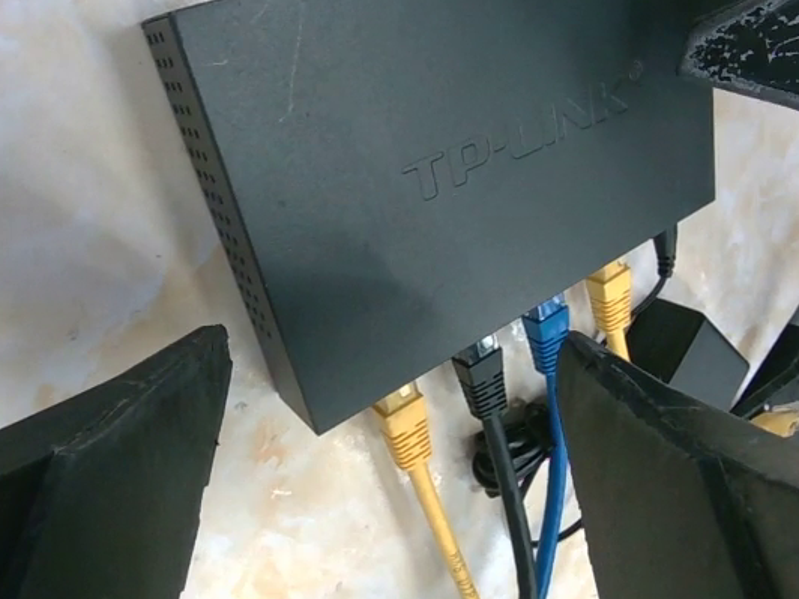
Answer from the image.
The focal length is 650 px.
Estimate the distance from the fingertips to the yellow plug at (x=404, y=407). A rough figure will do.
Answer:
I'd put it at 37 mm.
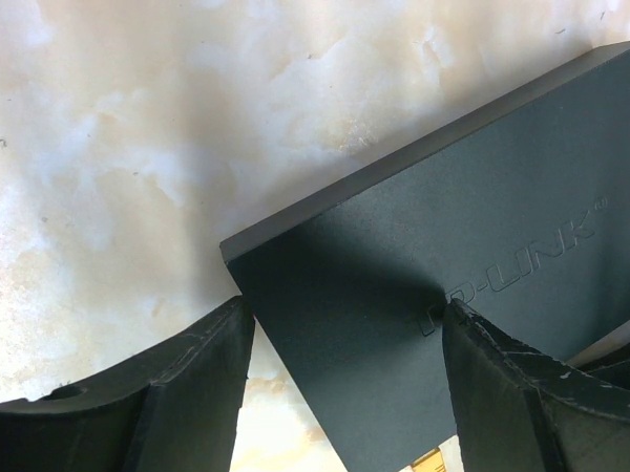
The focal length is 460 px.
Estimate the distance from the fingertips to the yellow plug. A rough figure will do.
Answer:
I'd put it at 84 mm.
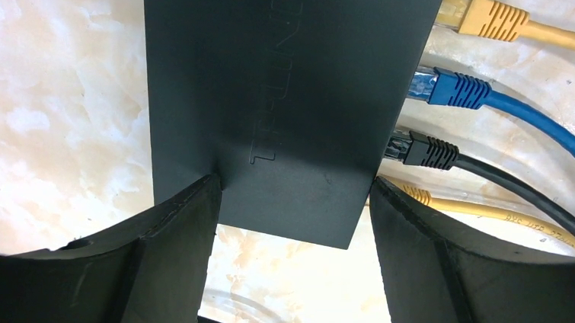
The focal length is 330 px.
Estimate the distance from the fingertips to the yellow plug at (x=471, y=14). A rough figure will do.
Answer:
I'd put it at 96 mm.
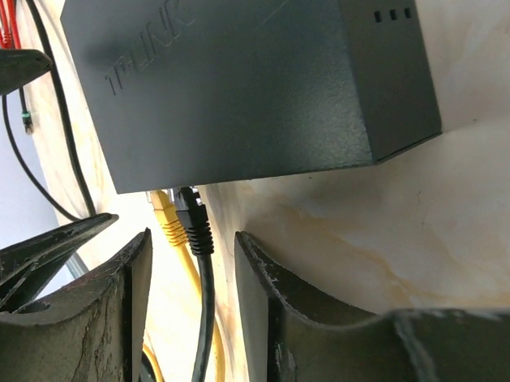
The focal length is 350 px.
Estimate the distance from the fingertips to the black box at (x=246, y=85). A rough figure will do.
Answer:
I'd put it at 82 mm.
